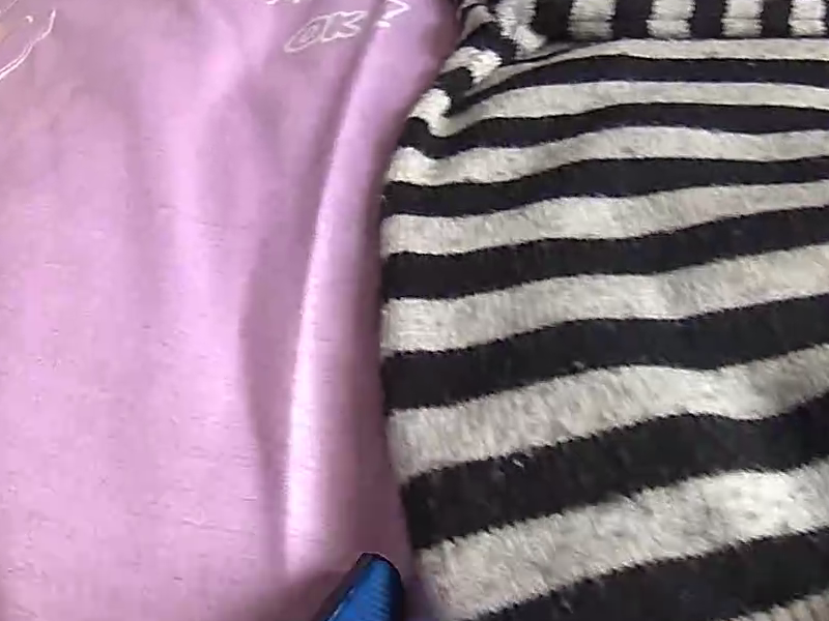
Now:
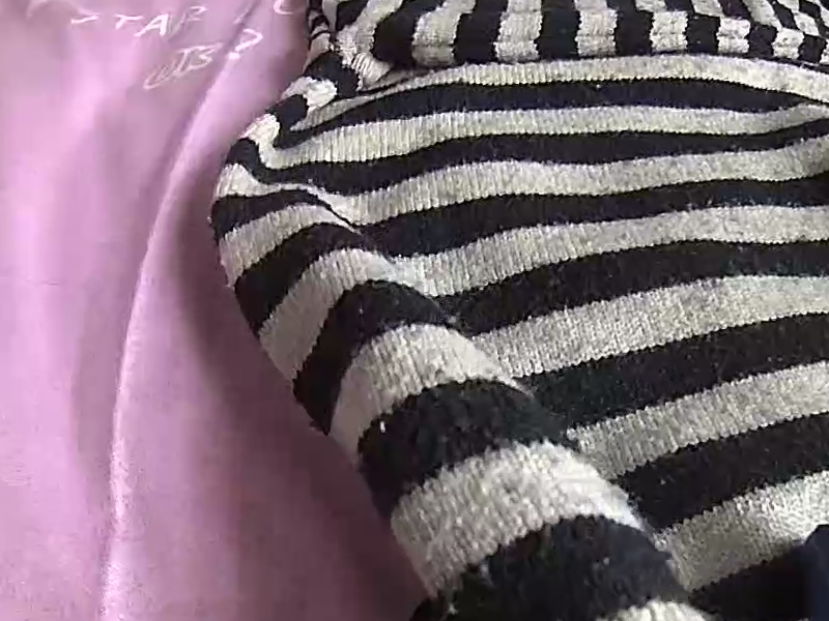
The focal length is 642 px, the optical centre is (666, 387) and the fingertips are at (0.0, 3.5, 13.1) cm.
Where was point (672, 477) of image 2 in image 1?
out of view
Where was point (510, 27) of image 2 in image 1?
[663, 7]
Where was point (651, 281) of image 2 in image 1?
[821, 236]
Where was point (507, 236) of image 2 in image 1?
[686, 191]
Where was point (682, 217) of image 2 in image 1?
out of view
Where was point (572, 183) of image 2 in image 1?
[738, 150]
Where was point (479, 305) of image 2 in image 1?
[666, 247]
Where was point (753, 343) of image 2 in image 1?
out of view
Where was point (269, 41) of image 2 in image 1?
[417, 11]
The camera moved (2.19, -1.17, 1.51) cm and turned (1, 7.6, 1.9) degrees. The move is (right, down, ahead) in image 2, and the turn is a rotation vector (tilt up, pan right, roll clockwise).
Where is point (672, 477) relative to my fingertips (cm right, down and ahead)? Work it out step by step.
Match in image 1: out of view, so can't triangulate
Depth ≈ 13.3 cm
Right of the camera = (x - centre x) * depth / focal length = (672 - 666) * 13.3 / 642 = 0.1 cm
Down from the camera = (y - centre y) * depth / focal length = (477 - 387) * 13.3 / 642 = 1.9 cm
Offset = (right, down, depth) - fingertips = (0.1, 1.9, 13.3) - (0.0, 3.5, 13.1) = (0.1, -1.6, 0.2) cm
Between the fingers? maybe
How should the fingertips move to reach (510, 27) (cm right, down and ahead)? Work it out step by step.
Match in image 1: (663, 7)
Lens distortion: too large to triangulate
Depth ≈ 19.9 cm
Right of the camera ≈ -5.6 cm
Down from the camera ≈ -12.9 cm
Offset = (right, down, depth) - fingertips = (-5.6, -12.9, 19.9) - (0.0, 3.5, 13.1) = (-5.6, -16.4, 6.8) cm
Between the fingers? no
